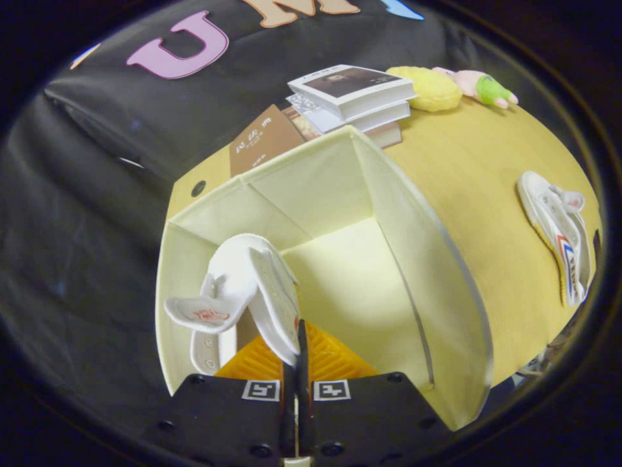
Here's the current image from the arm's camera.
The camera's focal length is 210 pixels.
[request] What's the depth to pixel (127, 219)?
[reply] I'd say 54.1 cm.
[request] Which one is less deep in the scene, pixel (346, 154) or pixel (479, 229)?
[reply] I'd say pixel (346, 154).
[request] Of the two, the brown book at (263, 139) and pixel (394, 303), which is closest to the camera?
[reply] Closer: pixel (394, 303)
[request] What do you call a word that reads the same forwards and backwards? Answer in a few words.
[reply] A palindrome
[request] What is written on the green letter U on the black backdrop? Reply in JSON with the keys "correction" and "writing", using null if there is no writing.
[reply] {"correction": "The letter U is light purple, not green.", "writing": null}
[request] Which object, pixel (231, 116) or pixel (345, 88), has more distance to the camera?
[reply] I think pixel (231, 116).
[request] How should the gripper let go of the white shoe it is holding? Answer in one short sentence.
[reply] Lower it into the storage bin before opening the jaws, so it doesn't drop.
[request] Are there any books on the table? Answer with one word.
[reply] Yes
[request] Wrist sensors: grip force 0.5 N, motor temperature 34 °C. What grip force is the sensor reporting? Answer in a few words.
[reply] 0.5 N
